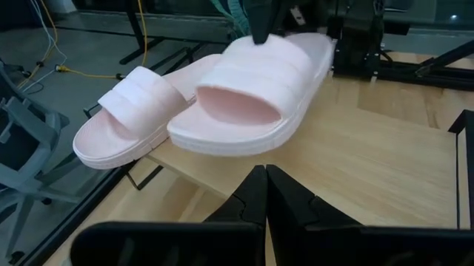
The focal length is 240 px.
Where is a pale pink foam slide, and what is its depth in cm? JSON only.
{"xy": [257, 89], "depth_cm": 20.0}
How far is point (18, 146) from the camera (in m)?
1.053
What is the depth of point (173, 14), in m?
3.887
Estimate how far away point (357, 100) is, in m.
0.586
